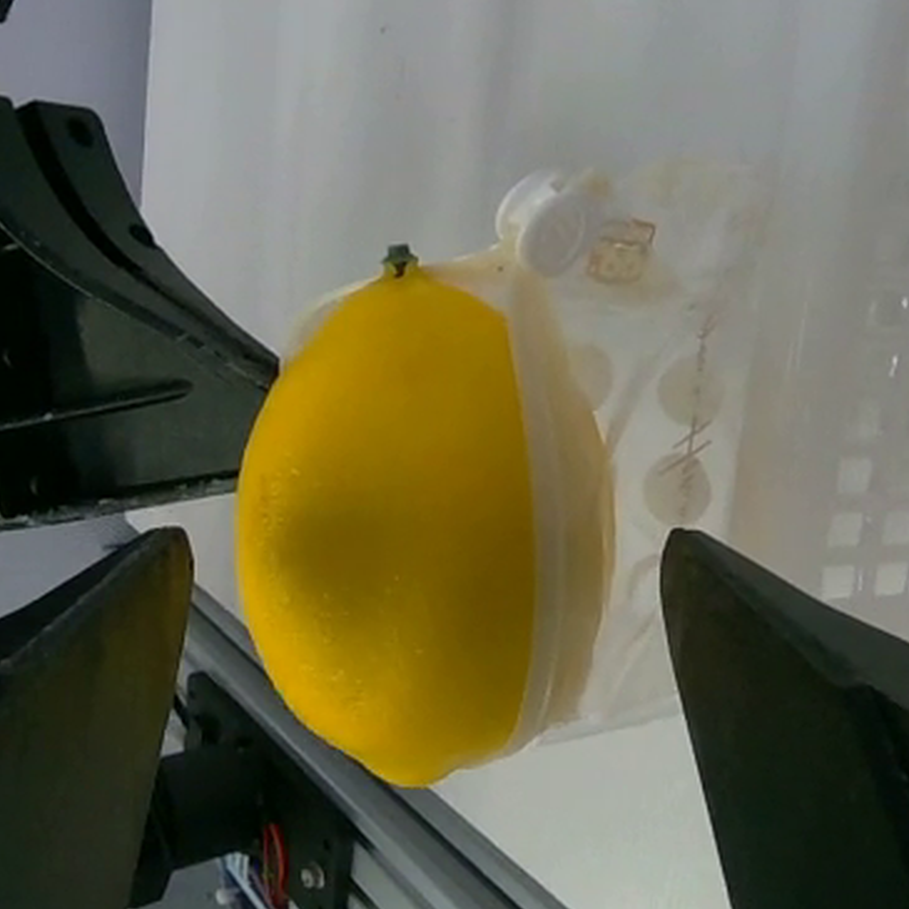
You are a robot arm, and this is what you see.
Give an estimate of the overall length of the yellow lemon. (in m) No need to be exact.
=> 0.08
